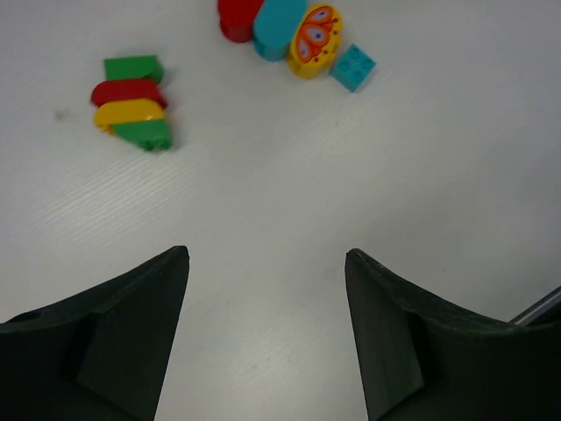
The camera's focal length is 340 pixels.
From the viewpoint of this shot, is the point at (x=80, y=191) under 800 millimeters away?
yep
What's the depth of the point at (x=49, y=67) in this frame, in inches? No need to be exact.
13 inches
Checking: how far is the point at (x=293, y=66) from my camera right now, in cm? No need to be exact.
34 centimeters
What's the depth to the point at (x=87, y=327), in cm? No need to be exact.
7 centimeters
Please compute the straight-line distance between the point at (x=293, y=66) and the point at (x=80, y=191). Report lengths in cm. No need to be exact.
24 centimeters
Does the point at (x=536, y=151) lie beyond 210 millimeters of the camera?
yep
